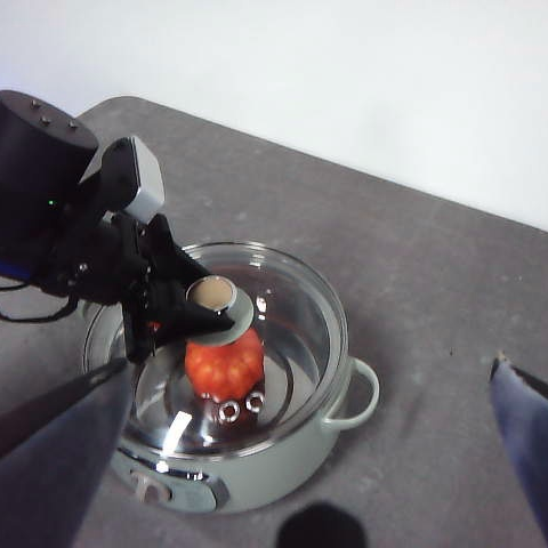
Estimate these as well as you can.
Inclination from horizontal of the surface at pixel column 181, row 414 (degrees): 8
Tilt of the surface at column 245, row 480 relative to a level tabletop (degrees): 87
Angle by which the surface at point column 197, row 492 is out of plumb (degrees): 7
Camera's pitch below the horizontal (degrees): 47
